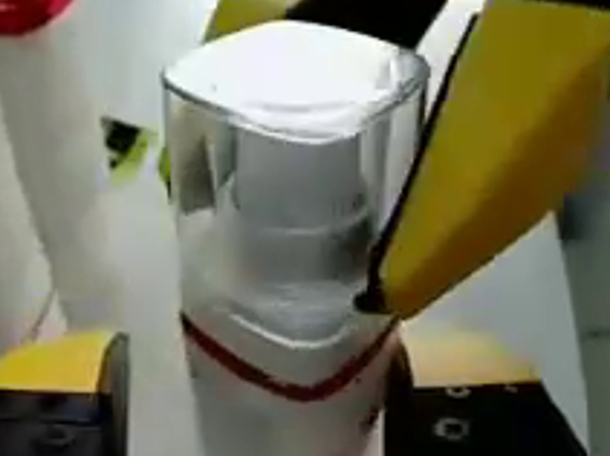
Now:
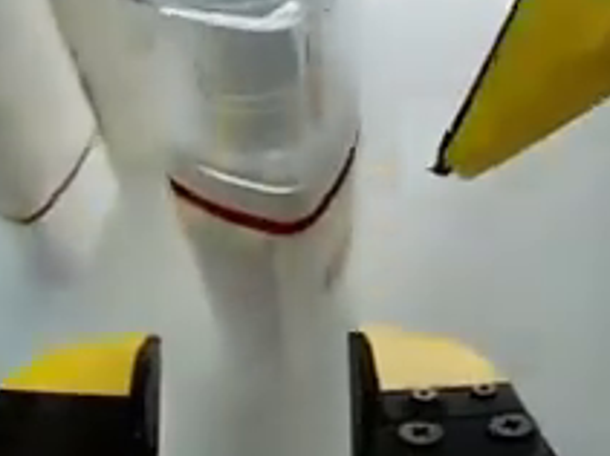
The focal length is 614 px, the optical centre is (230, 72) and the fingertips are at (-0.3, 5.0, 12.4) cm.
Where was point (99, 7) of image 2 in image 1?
[56, 181]
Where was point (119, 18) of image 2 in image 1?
[71, 190]
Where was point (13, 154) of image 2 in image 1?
out of view
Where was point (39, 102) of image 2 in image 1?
[11, 263]
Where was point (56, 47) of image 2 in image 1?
[24, 216]
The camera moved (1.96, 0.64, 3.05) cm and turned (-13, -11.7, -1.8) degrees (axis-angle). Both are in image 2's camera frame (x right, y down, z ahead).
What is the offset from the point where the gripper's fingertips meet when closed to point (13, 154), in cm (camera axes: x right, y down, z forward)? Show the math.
In image 1: out of view, so can't triangulate
Estimated depth ≈ 14.1 cm
Right of the camera ≈ -5.3 cm
Down from the camera ≈ 2.0 cm
Offset = (right, down, depth) - fingertips = (-5.3, 2.0, 14.1) - (-0.3, 5.0, 12.4) = (-5.0, -3.0, 1.7) cm
Between the fingers? no
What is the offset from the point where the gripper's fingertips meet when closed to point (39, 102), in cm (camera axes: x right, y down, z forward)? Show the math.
In image 1: (11, 263)
Lens distortion: too large to triangulate
Estimated depth ≈ 14.5 cm
Right of the camera ≈ -4.7 cm
Down from the camera ≈ 0.7 cm
Offset = (right, down, depth) - fingertips = (-4.7, 0.7, 14.5) - (-0.3, 5.0, 12.4) = (-4.4, -4.3, 2.1) cm
Between the fingers? no
